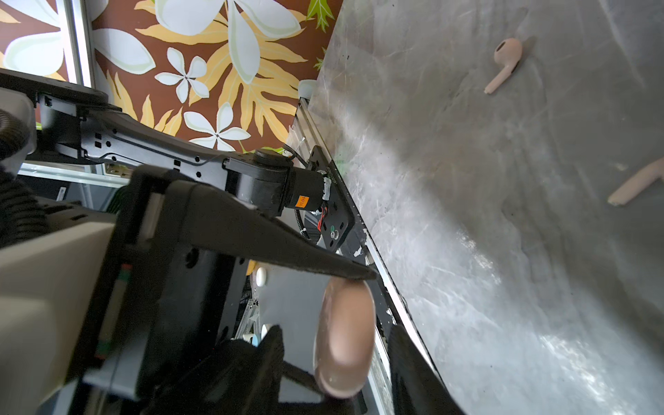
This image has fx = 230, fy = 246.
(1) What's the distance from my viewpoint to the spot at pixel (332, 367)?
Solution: The distance between the lens and the spot at pixel (332, 367) is 3.6 inches.
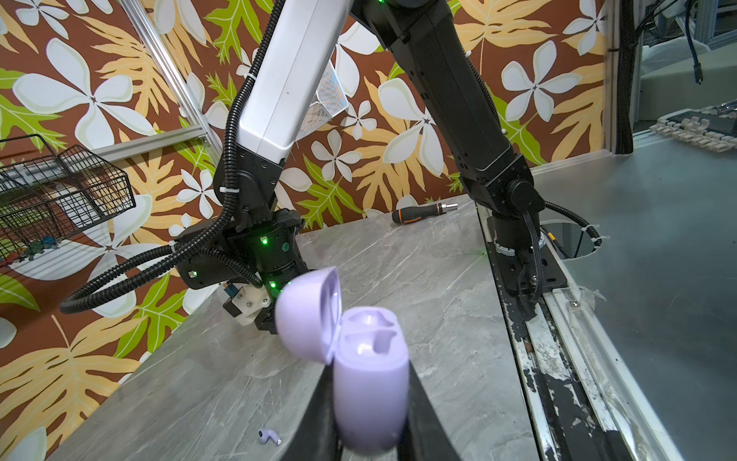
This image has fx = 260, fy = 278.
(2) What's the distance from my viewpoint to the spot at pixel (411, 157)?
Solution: The distance between the lens and the spot at pixel (411, 157) is 27.6 inches.
